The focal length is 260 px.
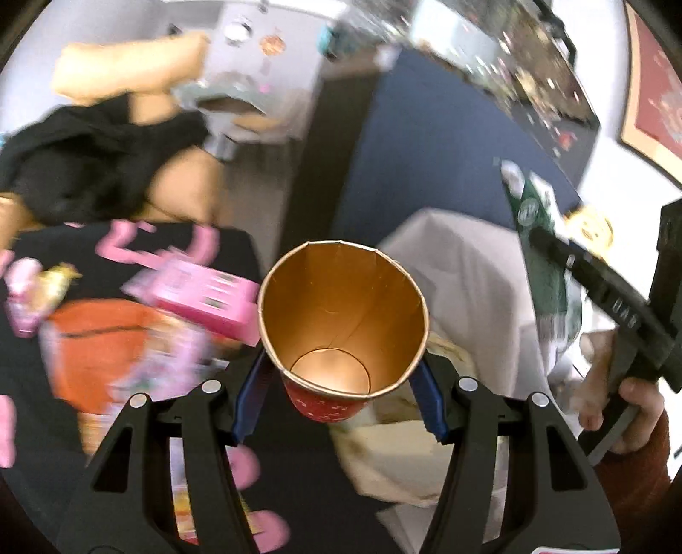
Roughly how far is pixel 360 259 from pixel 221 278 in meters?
0.230

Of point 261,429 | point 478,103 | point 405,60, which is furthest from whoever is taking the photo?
point 478,103

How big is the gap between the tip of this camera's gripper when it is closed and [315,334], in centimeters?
1.6

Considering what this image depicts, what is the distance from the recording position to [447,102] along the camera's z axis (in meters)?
0.356

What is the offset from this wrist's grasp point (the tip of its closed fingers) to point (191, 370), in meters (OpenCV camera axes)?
(-0.121, 0.046, 0.050)

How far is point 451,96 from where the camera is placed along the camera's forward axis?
349mm

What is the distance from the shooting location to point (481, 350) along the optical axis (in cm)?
33.7

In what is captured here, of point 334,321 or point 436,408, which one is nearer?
point 436,408

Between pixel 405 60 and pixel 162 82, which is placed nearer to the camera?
pixel 405 60

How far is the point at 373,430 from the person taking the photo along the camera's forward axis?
0.723 feet

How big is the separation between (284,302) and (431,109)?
0.419 m

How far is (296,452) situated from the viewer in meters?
0.204

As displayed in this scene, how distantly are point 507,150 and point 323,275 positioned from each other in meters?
0.581

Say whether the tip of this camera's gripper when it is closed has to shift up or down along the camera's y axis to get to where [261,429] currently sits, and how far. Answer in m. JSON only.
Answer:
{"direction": "down", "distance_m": 0.117}

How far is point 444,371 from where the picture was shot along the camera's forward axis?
0.082m

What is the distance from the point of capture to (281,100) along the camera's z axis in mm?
1883

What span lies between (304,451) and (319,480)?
0.109 ft

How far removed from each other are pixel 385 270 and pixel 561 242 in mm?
136

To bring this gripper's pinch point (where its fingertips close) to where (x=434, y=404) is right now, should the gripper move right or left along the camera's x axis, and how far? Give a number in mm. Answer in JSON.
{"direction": "right", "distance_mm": 30}

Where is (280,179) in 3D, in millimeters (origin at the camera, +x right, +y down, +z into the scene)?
(-584, -934, 2485)

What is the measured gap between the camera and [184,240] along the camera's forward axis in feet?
1.292

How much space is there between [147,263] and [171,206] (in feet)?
0.550

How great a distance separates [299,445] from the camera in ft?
0.691

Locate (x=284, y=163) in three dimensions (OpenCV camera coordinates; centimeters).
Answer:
(-58.8, -119.4, 266.2)

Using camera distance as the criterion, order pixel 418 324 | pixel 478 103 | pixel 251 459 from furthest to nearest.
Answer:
pixel 478 103 → pixel 251 459 → pixel 418 324

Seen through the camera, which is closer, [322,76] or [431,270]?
[431,270]

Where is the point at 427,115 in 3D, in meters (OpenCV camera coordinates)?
(0.150, -0.263, 0.366)
